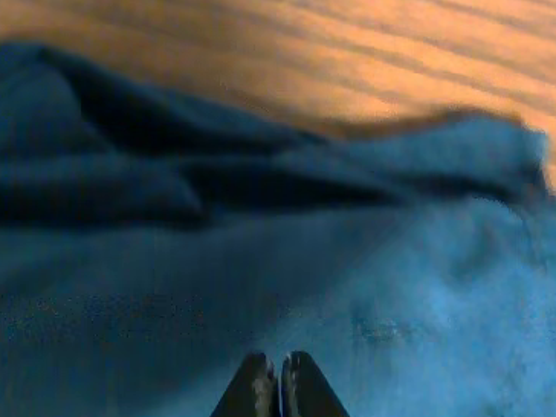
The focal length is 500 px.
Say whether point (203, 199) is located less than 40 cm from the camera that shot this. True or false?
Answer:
True
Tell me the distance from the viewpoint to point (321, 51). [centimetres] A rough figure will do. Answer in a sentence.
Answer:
Seen from the camera, point (321, 51) lies at a depth of 17 cm.
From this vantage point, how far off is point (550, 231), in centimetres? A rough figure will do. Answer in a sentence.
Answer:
From the lens, point (550, 231) is about 20 cm away.
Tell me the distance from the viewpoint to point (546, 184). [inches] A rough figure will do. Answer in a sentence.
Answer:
Point (546, 184) lies at roughly 8 in from the camera.
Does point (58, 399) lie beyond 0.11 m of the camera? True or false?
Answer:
True
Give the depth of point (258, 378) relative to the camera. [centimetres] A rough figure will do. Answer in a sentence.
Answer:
In camera coordinates, point (258, 378) has a depth of 8 cm.
